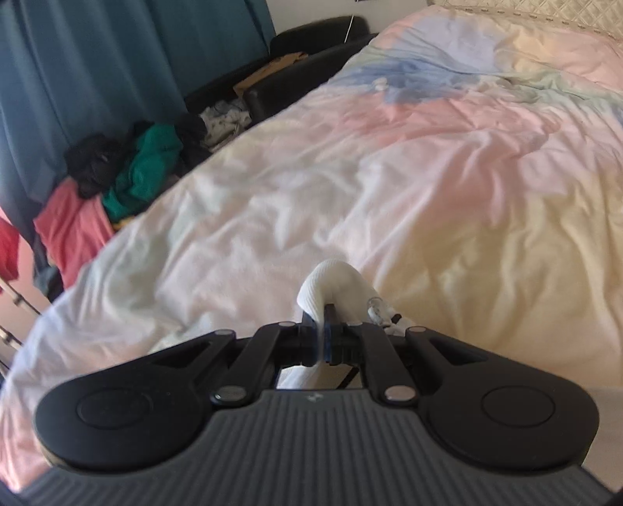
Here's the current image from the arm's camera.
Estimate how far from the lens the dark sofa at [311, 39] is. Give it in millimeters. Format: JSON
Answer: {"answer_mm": 1141}
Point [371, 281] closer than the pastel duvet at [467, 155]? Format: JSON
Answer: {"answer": true}
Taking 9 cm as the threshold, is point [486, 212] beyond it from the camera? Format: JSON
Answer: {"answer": true}
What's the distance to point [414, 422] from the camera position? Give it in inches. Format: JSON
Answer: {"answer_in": 1.8}
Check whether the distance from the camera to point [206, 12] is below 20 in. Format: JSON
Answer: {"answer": false}
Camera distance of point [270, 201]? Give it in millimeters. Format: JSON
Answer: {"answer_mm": 283}
